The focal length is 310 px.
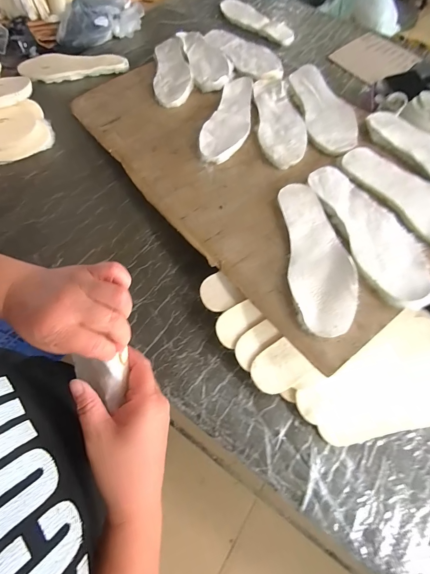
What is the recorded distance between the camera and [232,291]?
0.522 metres

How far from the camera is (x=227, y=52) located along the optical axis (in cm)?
76.0

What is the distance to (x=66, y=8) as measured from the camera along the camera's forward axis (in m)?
0.778

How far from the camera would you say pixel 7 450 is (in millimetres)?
221

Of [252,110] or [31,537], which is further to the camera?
[252,110]

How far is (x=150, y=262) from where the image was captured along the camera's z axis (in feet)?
1.950

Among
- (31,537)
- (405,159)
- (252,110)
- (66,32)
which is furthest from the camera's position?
(66,32)

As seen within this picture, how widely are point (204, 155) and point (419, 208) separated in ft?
1.281

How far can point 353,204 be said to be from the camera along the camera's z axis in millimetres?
536

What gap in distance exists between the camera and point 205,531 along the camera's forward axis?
1082mm

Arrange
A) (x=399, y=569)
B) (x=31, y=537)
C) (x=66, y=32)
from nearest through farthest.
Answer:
(x=31, y=537)
(x=399, y=569)
(x=66, y=32)

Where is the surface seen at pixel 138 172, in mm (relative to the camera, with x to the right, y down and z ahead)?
(-161, -242, 620)

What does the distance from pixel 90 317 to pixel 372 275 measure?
40.4 cm

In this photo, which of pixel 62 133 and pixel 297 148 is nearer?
pixel 297 148

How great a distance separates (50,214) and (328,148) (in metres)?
0.574

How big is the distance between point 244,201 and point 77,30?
0.744 meters

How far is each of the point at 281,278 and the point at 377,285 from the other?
13.2 centimetres

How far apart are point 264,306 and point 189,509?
96.1cm

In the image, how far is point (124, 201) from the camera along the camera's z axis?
63.9 cm

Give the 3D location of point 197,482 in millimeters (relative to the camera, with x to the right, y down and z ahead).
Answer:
(-70, 677, 1146)

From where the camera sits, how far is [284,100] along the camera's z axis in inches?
26.18

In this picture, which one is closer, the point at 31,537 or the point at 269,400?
the point at 31,537

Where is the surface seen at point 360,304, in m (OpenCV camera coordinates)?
(0.207, 0.022, 0.472)
